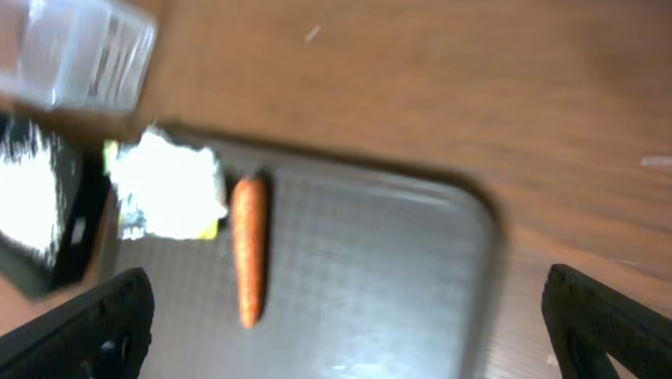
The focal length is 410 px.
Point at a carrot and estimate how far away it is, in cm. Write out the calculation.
Pixel: (249, 199)
Edges: (249, 178), (249, 328)
Size in the image = 328 - 178 = 150 px
True size ~ 13.7 cm
Depth = focal length * true size / size in the image = 410 * 13.7 / 150 = 37.4 cm
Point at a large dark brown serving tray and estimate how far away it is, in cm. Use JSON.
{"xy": [387, 235], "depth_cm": 33.2}
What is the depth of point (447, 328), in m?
0.30
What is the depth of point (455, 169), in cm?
31.8
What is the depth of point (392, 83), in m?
0.35
